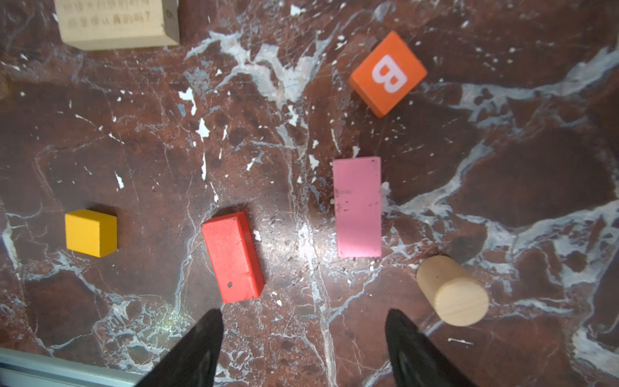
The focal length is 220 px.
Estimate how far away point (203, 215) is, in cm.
17.1
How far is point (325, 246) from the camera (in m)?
0.163
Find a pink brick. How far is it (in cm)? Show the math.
Location: (355, 172)
Opposite edges: (356, 158), (359, 257)
Apparent span = √((359 - 356)² + (257 - 158)²) = 99 px
True span ≈ 6.0 cm
Distance = focal length · true span / apparent span = 220 · 6.0 / 99 = 13.3 cm
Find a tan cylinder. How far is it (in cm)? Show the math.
Location: (456, 296)
Opposite edges: (431, 304), (472, 277)
Apparent span = √((472 - 431)² + (304 - 277)²) = 49 px
True span ≈ 2.7 cm
Distance = focal length · true span / apparent span = 220 · 2.7 / 49 = 12.1 cm
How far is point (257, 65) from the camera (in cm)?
14.4
